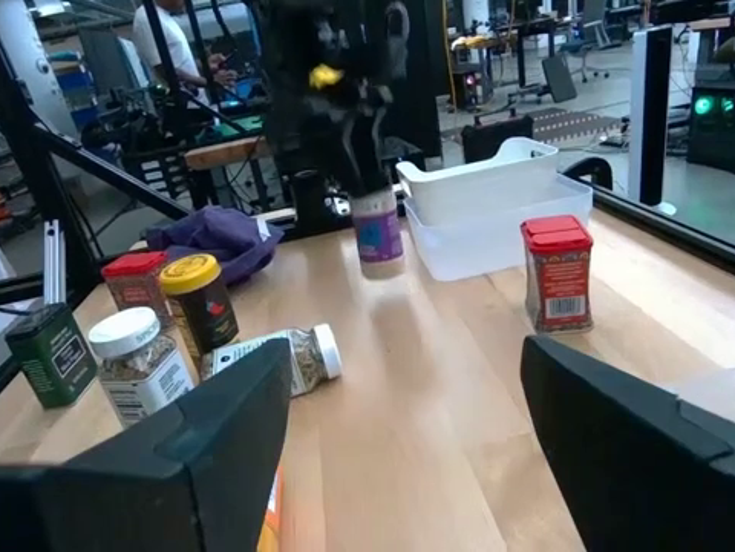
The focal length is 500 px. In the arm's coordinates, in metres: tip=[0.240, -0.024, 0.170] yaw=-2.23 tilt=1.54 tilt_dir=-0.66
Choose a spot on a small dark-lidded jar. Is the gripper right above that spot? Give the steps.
Small dark-lidded jar: at (375, 230)
Spot straight below the gripper: below the picture
Error right in the picture ~ -0.012 m
Error up in the picture ~ 0.379 m
Picture right, in the arm's axes = (cos(yaw), sin(yaw)) = (cos(-2.23), sin(-2.23)) = (-0.612, -0.790)
Picture up, in the arm's axes = (-sin(yaw), cos(yaw)) = (0.790, -0.612)
Move = error right * picture right + error up * picture up = -0.012 * (-0.612, -0.790) + 0.379 * (0.790, -0.612) = (0.307, -0.222) m
Goal = tip + move = (0.240, -0.024) + (0.307, -0.222) = (0.547, -0.246) m
Length of the move = sqrt(0.307**2 + (-0.222)**2) = 0.379 m
Lined up (within 0.02 m)? 0.379 >= 0.02, so no
